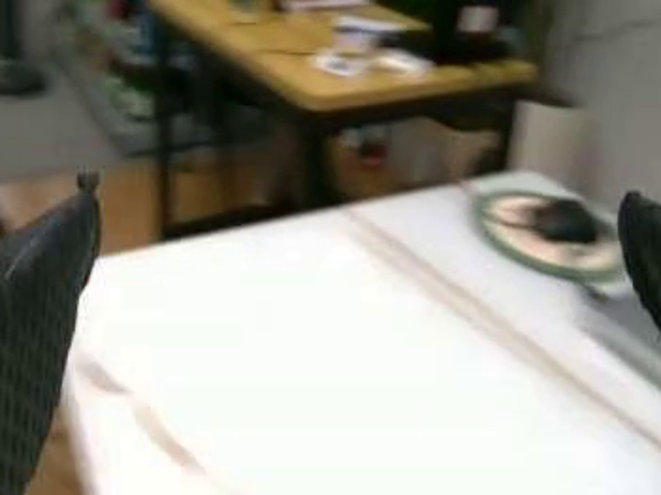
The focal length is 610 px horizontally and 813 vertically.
Q: depth from camera for the tabletop @ (415, 439)
Give it in cm. Number only.
A: 54.6
Q: Depth check: which is nearer the camera, point (49, 8) or point (63, 91)?
A: point (63, 91)
Q: How much extra distance from the camera does point (127, 174) have compared with point (36, 416)? Give it in cm. Number only.
A: 266.9
Q: Estimate the camera's range to point (454, 428). Give it in cm. Number only.
A: 56.0
Q: So how far away from us is point (545, 292) in this picture? Give it in cm. Number only.
A: 75.6
Q: need distance point (454, 428) to point (49, 8)
Give it in cm. Number only.
A: 431.5
